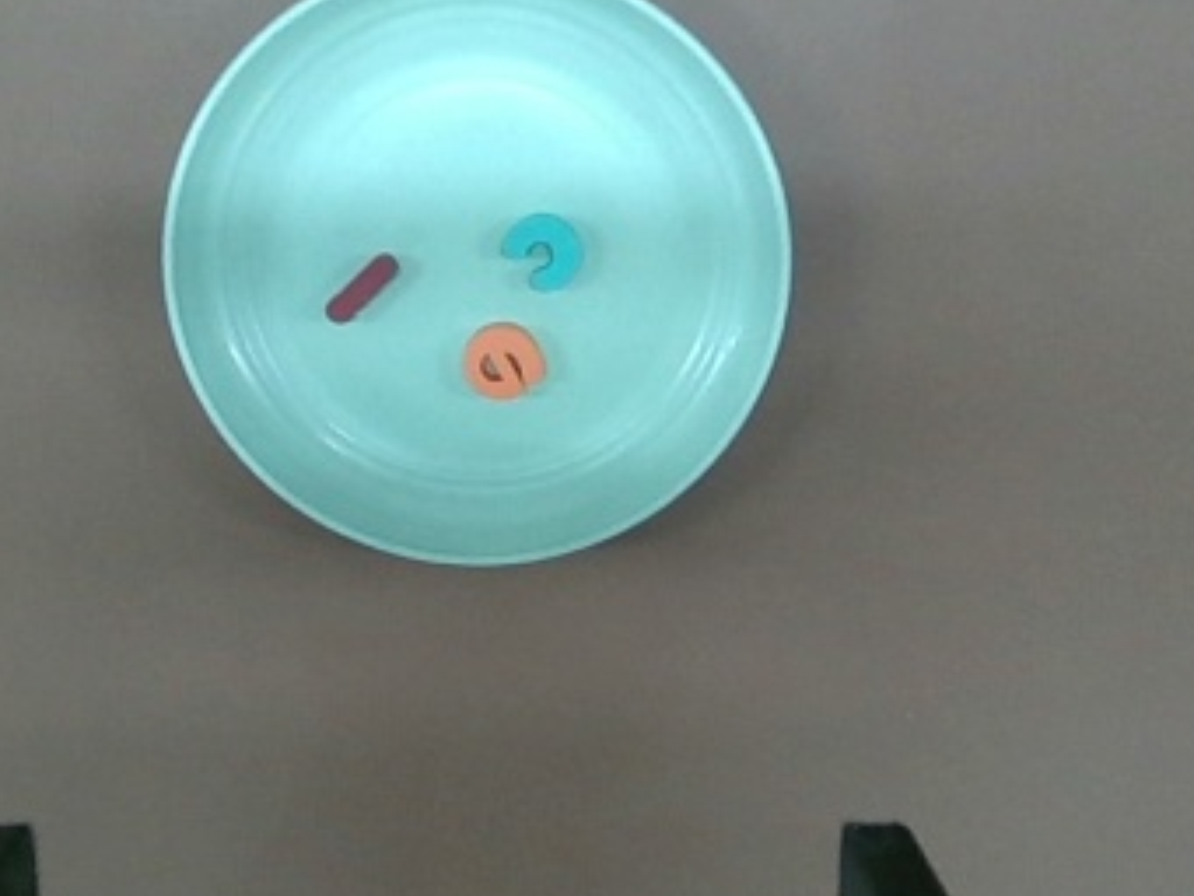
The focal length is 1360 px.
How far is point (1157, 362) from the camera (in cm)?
46.6
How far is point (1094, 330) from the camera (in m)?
0.463
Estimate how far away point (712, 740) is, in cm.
49.9
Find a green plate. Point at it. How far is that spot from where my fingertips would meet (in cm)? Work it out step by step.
Where the fingertips would meet: at (444, 853), depth: about 16.4 cm
Green plate: at (442, 113), depth: about 43.8 cm
Forward = object depth - fingertip depth = 43.8 - 16.4 = 27.4 cm
Right of the fingertips: about -1.7 cm
Down from the fingertips: about -13.5 cm
Distance = sqrt(forward^2 + right^2 + down^2) = sqrt(27.4^2 + (-1.7)^2 + (-13.5)^2) = 30.6 cm
